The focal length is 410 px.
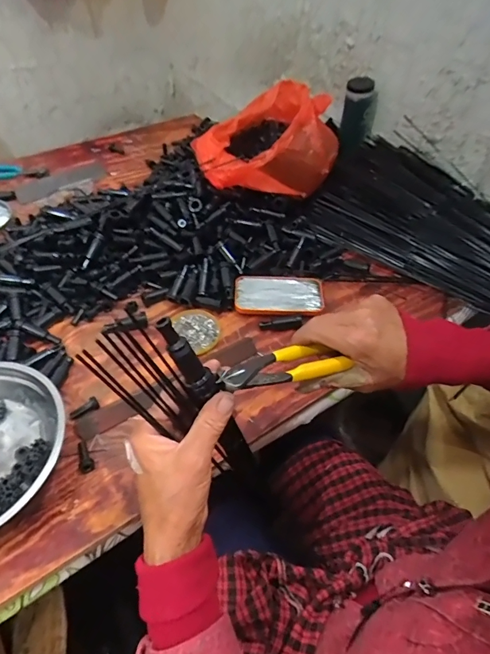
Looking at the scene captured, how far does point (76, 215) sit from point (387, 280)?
1.911 feet

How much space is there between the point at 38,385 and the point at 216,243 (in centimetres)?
36.1

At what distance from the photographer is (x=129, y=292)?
0.70 metres

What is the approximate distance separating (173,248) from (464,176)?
0.60 metres

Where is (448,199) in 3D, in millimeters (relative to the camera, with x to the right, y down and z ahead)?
(391, -245, 794)

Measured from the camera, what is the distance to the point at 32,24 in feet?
5.00

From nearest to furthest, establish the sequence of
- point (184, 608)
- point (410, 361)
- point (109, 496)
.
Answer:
point (184, 608)
point (410, 361)
point (109, 496)

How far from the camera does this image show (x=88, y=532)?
459 millimetres

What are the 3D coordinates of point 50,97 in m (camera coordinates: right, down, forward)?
(-0.818, -0.964, 1.739)

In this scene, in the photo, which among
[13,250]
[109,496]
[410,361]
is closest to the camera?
[410,361]

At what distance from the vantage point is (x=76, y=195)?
2.866ft

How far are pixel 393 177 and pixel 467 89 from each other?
195 millimetres

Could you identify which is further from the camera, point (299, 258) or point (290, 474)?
point (299, 258)

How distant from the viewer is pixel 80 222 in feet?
2.36

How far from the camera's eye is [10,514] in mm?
455

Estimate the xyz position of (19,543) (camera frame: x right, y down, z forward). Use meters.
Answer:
(-0.246, 0.236, 0.450)

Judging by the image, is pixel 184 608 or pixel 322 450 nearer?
pixel 184 608

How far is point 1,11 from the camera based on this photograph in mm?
1469

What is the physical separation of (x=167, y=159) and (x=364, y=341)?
2.680ft

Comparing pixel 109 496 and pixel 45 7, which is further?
pixel 45 7

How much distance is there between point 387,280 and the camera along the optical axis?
29.07 inches

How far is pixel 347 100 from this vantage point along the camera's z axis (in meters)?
0.94

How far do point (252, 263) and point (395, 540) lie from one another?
47.2 centimetres
